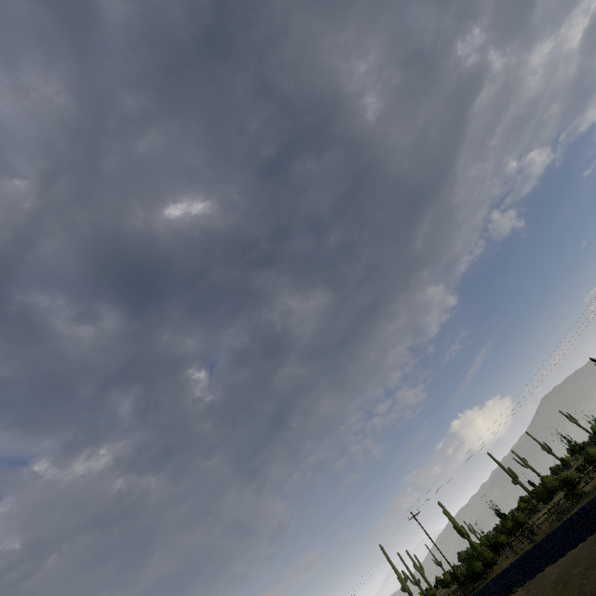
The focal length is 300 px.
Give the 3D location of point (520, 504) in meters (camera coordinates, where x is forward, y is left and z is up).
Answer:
(47.53, -35.43, -32.90)

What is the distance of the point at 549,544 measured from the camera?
2075 cm

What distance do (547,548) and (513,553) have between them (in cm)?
982

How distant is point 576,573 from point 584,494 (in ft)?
51.4

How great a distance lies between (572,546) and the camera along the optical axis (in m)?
16.6

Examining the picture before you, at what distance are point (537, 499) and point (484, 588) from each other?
1906 centimetres

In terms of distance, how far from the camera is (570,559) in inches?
615

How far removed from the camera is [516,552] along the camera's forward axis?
2731 cm

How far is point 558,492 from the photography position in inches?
1494

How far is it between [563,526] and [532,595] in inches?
360

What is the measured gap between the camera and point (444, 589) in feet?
174

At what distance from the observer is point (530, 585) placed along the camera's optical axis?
17344mm

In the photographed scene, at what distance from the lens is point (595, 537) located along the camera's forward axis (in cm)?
1521

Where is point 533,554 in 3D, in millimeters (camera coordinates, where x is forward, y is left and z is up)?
(22281, -17581, -19183)

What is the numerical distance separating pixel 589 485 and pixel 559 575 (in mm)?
16311

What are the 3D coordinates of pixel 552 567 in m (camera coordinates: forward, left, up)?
(16.67, -14.25, -15.08)

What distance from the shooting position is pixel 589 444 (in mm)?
53875
